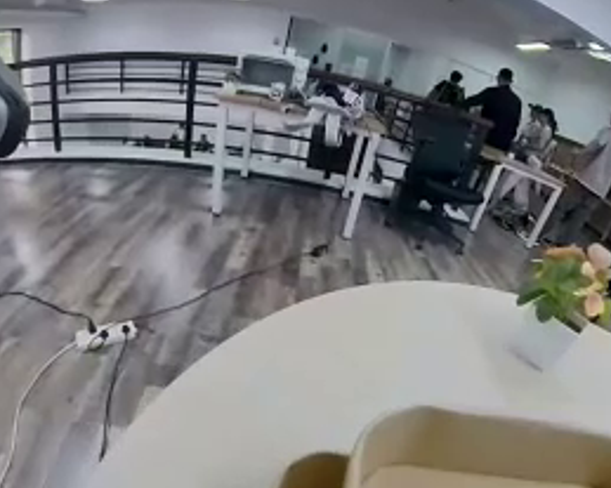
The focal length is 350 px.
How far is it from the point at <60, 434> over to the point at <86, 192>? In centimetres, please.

approximately 215.7 centimetres

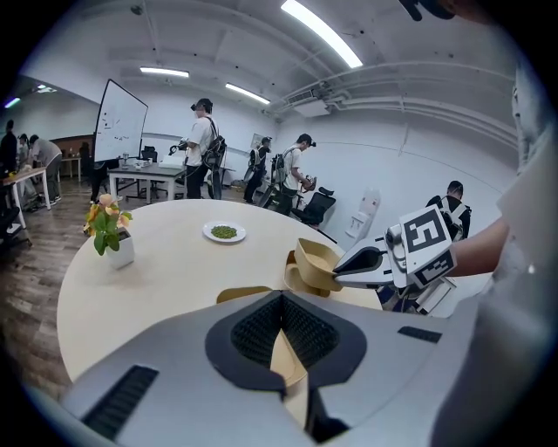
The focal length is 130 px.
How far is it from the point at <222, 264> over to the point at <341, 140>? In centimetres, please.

approximately 328.9 centimetres

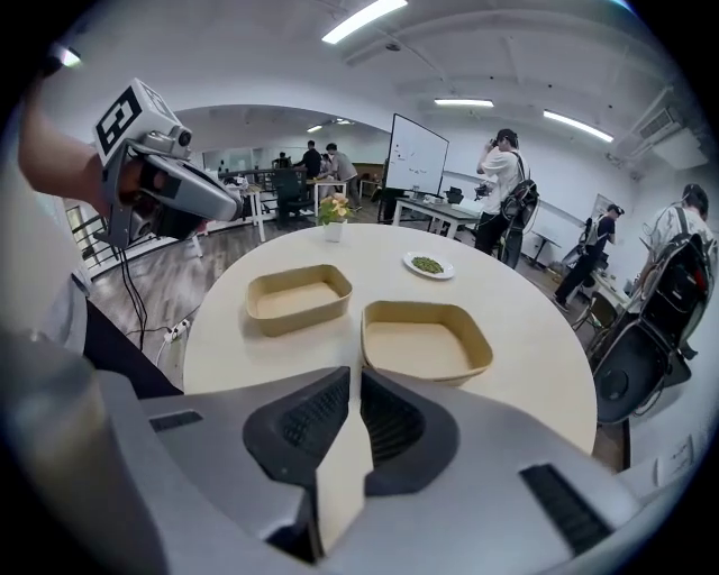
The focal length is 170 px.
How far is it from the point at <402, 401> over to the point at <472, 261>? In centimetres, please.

approximately 66.8 centimetres

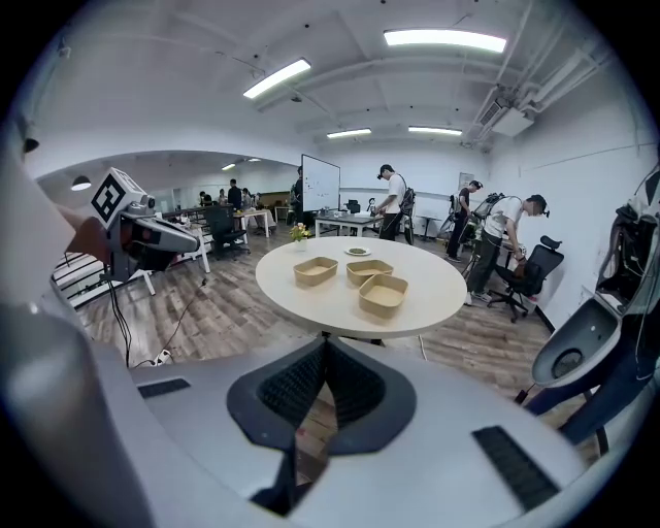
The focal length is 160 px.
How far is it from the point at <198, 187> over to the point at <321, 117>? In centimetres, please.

approximately 423.3 centimetres

